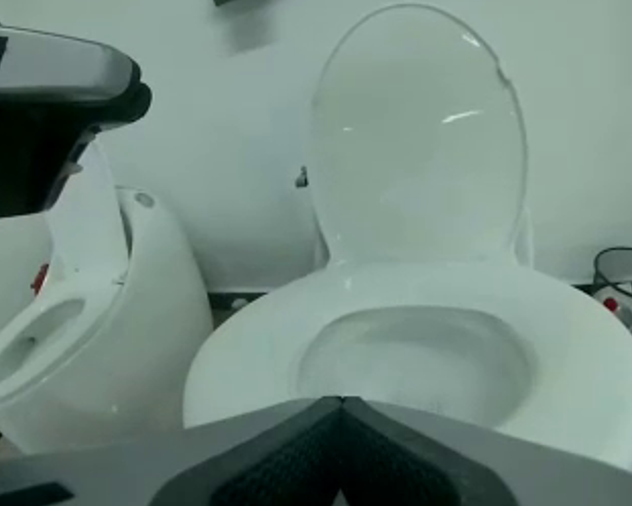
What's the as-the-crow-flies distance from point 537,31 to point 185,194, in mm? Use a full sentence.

The vector from point 537,31 to point 185,194 has a length of 1099 mm.

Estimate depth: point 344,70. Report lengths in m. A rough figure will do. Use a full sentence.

Measured from the camera, point 344,70 is 0.44 m away.

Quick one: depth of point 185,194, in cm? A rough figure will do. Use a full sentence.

Measured from the camera, point 185,194 is 100 cm away.

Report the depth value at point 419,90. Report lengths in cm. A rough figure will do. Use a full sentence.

The depth of point 419,90 is 42 cm.

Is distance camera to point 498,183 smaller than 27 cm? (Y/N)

N.

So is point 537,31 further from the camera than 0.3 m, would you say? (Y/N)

Y.

